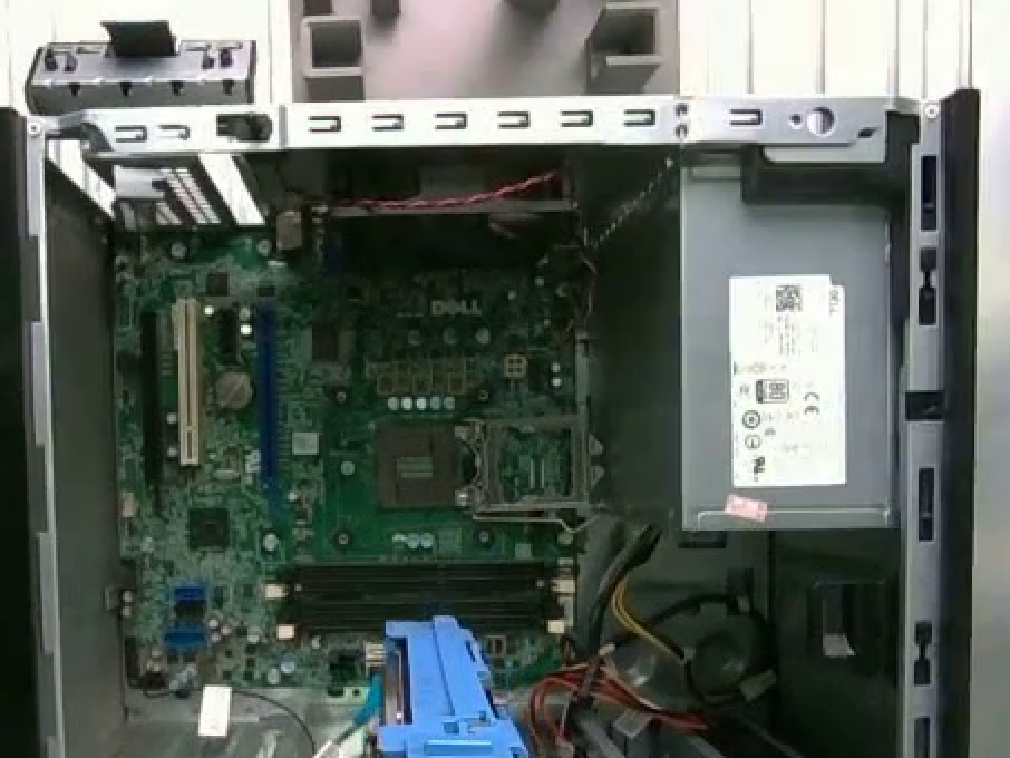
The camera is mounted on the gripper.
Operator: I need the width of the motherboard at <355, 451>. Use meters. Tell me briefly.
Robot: The motherboard at <355, 451> measures 0.246 meters across.
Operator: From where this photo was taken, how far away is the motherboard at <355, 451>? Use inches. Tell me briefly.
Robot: The distance from the camera to the motherboard at <355, 451> is 18.5 inches.
